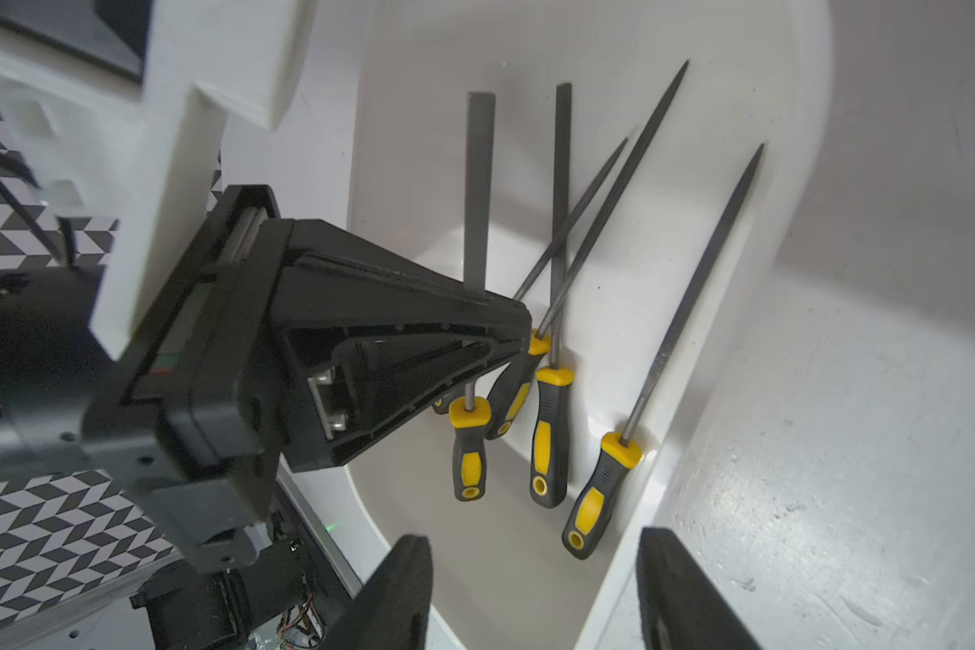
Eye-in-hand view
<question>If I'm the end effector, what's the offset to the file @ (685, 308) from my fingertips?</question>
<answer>Right: 0.073 meters / up: 0.010 meters / forward: 0.082 meters.</answer>
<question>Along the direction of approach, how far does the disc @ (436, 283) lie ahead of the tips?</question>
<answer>Not in frame.</answer>
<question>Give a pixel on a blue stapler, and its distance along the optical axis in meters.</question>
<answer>Blue stapler not found.</answer>
